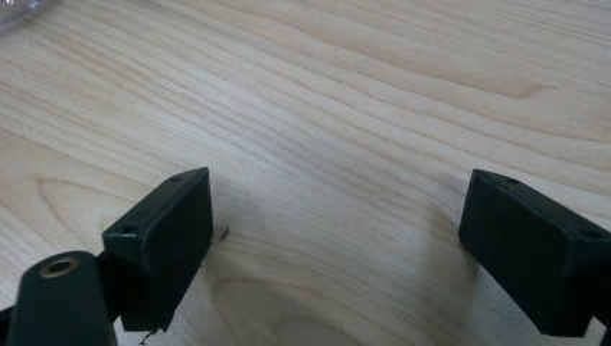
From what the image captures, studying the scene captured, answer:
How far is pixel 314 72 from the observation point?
13.5 centimetres

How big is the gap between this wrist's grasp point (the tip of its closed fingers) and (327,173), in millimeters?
6

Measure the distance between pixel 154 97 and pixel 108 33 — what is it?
49mm

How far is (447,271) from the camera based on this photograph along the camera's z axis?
0.098m

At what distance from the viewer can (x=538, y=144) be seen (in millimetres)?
118

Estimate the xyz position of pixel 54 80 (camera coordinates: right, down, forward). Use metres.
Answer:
(-0.109, -0.040, 0.135)

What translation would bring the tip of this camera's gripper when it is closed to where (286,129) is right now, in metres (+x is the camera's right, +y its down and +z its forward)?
(-0.016, -0.024, 0.010)

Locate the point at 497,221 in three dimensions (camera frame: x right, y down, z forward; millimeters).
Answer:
(47, 12, 76)

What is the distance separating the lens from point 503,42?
143 mm

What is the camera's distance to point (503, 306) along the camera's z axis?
0.308ft

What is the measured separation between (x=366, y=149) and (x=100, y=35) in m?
0.136

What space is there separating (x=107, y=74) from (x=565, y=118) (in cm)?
19.2

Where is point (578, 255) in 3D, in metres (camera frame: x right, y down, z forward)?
(0.051, 0.016, 0.059)

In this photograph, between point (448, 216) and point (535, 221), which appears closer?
point (535, 221)

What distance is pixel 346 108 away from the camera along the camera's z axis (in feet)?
0.415

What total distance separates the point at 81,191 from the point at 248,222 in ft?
0.204

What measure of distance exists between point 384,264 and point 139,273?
7.0 cm

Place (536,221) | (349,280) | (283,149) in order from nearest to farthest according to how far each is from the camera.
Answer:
1. (536,221)
2. (349,280)
3. (283,149)

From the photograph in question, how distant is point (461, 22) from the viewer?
149mm

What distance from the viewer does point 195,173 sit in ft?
0.281

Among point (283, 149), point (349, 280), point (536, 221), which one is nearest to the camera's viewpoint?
point (536, 221)

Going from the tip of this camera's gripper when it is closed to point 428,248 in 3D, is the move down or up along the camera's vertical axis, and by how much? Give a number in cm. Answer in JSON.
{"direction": "down", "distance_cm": 1.8}

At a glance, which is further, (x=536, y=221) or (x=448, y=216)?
(x=448, y=216)

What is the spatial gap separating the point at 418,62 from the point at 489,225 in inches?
3.35

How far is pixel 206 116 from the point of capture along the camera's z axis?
0.125 metres

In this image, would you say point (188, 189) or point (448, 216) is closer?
point (188, 189)

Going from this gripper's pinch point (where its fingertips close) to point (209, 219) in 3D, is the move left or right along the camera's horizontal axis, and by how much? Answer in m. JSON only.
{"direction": "left", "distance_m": 0.040}
